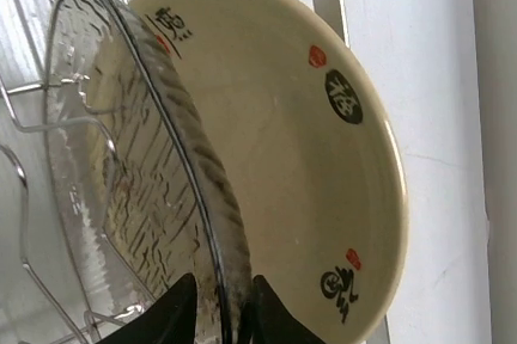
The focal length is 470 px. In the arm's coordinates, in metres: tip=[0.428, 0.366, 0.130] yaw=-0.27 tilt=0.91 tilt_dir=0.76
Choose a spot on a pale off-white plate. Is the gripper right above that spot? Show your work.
Pale off-white plate: at (297, 127)
Spot straight below the gripper: (116, 239)
Gap right in the picture ≈ 0.027 m
Gap up in the picture ≈ 0.050 m
Picture right, in the arm's axes = (cos(yaw), sin(yaw)) = (cos(-0.27), sin(-0.27)) = (0.964, -0.267)
Picture up, in the arm's axes = (-sin(yaw), cos(yaw)) = (0.267, 0.964)
Move = gap right × picture right + gap up × picture up = 0.027 × (0.964, -0.267) + 0.050 × (0.267, 0.964) = (0.039, 0.041) m
Goal = tip + move = (0.428, 0.366) + (0.039, 0.041) = (0.467, 0.407) m
Length of the move = √(0.039² + 0.041²) = 0.057 m
Lined up (within 0.02 m)? 0.057 ≥ 0.02, so no
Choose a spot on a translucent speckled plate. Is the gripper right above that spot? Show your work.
Translucent speckled plate: at (172, 222)
Spot straight below the gripper: (116, 239)
Gap right in the picture ≈ -0.012 m (measured parallel to the ground, though from here the point appears right of the landing spot)
Gap up in the picture ≈ 0.018 m
Picture right, in the arm's axes = (cos(yaw), sin(yaw)) = (cos(-0.27), sin(-0.27)) = (0.964, -0.267)
Picture up, in the arm's axes = (-sin(yaw), cos(yaw)) = (0.267, 0.964)
Move = gap right × picture right + gap up × picture up = -0.012 × (0.964, -0.267) + 0.018 × (0.267, 0.964) = (-0.007, 0.021) m
Goal = tip + move = (0.428, 0.366) + (-0.007, 0.021) = (0.421, 0.387) m
Length of the move = √((-0.007)² + 0.021²) = 0.022 m
Lined up (within 0.02 m)? 0.022 ≥ 0.02, so no
